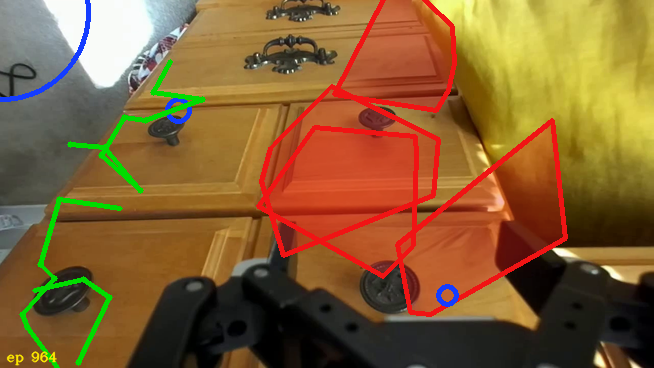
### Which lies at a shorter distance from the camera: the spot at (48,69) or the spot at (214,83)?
That's the spot at (214,83).

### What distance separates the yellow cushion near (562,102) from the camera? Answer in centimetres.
27.1 cm.

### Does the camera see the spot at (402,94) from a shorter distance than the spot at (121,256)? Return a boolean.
False

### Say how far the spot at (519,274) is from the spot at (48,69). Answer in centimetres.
Somewhere around 101.2 cm.

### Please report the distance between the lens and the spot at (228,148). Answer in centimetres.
Maybe 33.2 cm.

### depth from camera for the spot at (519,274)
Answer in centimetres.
Close to 14.2 cm.

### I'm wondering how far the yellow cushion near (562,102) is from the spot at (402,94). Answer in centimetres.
14.6 cm

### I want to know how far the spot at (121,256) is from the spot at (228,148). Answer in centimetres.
Roughly 12.3 cm in a straight line.

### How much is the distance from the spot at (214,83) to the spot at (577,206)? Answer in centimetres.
I get 38.0 cm.

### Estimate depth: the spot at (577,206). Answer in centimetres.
Roughly 33.1 cm from the viewpoint.

